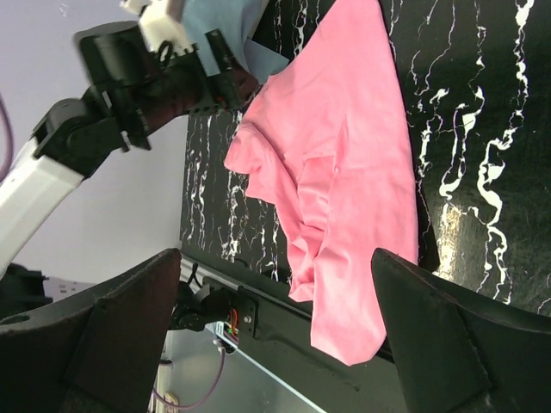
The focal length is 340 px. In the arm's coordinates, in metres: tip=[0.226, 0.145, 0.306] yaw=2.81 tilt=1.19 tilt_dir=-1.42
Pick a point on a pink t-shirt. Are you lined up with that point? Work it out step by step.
Pink t-shirt: pixel (344, 155)
Spot straight below the gripper: (495, 245)
Offset right in the picture ≈ -0.178 m
Offset up in the picture ≈ 0.126 m
Picture right, in the arm's axes = (cos(yaw), sin(yaw)) = (cos(2.81), sin(2.81)) = (-0.946, 0.326)
Picture up, in the arm's axes = (-sin(yaw), cos(yaw)) = (-0.326, -0.946)
Move = offset right * picture right + offset up * picture up = -0.178 * (-0.946, 0.326) + 0.126 * (-0.326, -0.946) = (0.127, -0.177) m
New position = tip + move = (0.226, 0.145) + (0.127, -0.177) = (0.353, -0.032) m
Distance to move = sqrt(0.127^2 + (-0.177)^2) = 0.218 m
Lined up (within 0.02 m)? 0.218 >= 0.02, so no
